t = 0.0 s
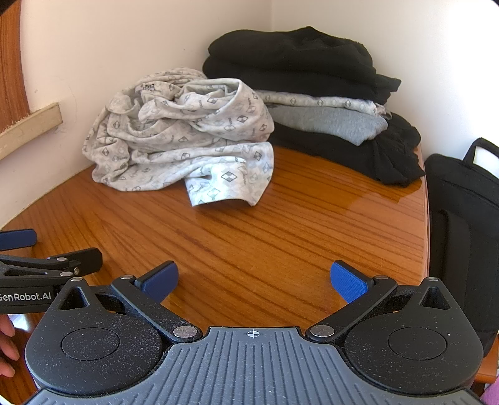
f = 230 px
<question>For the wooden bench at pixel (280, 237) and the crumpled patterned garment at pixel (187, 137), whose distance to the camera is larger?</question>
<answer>The crumpled patterned garment</answer>
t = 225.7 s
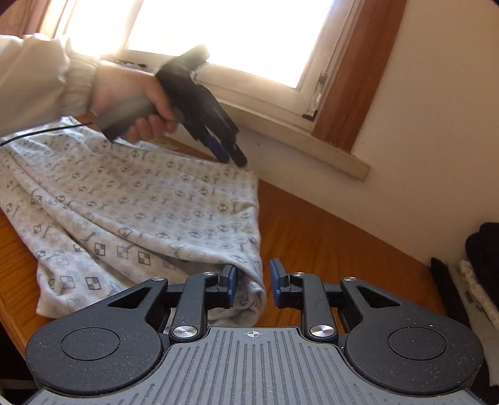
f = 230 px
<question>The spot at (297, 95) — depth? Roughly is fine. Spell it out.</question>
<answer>Four hundred thirty-five millimetres</answer>
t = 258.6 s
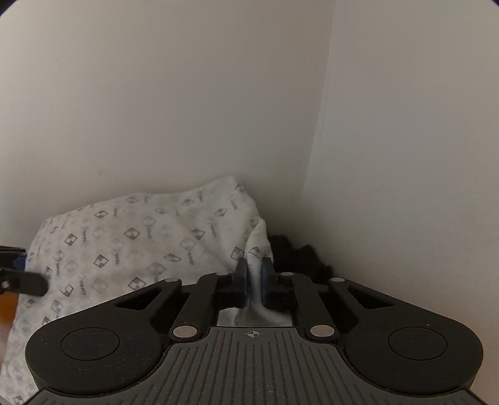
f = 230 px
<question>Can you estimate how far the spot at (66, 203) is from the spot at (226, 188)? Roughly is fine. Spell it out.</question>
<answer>One hundred fifty-six millimetres</answer>
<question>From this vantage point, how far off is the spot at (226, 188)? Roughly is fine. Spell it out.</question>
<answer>One hundred ninety-three millimetres</answer>
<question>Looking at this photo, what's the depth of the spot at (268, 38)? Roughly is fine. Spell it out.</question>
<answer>One hundred thirty-six millimetres</answer>
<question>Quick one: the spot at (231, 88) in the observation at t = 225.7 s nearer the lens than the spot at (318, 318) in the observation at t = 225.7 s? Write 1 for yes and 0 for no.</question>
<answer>0</answer>
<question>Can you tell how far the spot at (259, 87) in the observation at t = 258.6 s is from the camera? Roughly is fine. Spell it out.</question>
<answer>One hundred fifty-seven millimetres</answer>
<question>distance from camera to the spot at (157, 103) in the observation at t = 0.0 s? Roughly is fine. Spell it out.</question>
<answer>Two hundred thirty-three millimetres</answer>
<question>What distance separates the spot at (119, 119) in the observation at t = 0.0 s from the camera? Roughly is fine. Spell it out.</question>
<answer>Two hundred fifty-nine millimetres</answer>
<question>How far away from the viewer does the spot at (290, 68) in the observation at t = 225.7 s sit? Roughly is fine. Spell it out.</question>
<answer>Four hundred fourteen millimetres</answer>
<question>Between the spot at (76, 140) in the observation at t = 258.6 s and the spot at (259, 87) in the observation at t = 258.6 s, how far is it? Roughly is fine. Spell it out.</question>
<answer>One hundred fifty-four millimetres</answer>
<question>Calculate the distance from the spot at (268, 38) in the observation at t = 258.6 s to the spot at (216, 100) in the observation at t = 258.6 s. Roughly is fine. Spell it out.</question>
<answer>Sixty-five millimetres</answer>
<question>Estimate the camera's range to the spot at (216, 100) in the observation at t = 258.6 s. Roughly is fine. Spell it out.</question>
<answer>One hundred fifty-seven millimetres</answer>
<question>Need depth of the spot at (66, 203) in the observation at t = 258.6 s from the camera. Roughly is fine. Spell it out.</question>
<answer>One hundred seventy-one millimetres</answer>
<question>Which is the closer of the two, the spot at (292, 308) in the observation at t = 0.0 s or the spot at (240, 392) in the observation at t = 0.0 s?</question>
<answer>The spot at (240, 392) in the observation at t = 0.0 s</answer>
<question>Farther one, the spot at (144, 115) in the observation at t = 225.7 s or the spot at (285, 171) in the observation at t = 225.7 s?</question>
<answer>The spot at (285, 171) in the observation at t = 225.7 s</answer>
